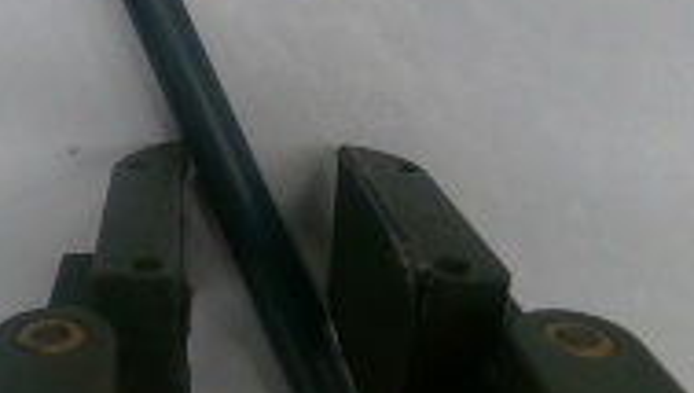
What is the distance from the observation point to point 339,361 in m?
0.113

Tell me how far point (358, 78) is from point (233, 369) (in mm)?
44

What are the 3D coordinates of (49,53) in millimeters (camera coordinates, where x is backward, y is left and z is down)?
(-99, 39, -19)

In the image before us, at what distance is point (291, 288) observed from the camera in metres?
0.108

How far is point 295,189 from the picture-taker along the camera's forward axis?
0.360 ft

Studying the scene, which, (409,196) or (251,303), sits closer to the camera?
(409,196)

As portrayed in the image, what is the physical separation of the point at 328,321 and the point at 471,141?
0.031 meters

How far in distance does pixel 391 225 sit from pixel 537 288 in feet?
0.149

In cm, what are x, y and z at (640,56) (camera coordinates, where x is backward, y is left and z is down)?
(-11.6, -3.8, -1.8)

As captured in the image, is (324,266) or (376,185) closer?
(376,185)

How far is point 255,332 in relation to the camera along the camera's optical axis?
0.364 feet

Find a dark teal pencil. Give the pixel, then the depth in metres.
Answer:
[185, 60], 0.100 metres

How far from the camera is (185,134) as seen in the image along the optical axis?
0.103 metres

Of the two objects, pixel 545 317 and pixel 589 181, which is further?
pixel 589 181

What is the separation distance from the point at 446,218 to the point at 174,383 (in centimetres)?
3.1

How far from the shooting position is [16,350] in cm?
6.4

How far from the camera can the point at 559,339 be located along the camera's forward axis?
0.073m

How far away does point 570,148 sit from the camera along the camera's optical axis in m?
0.116
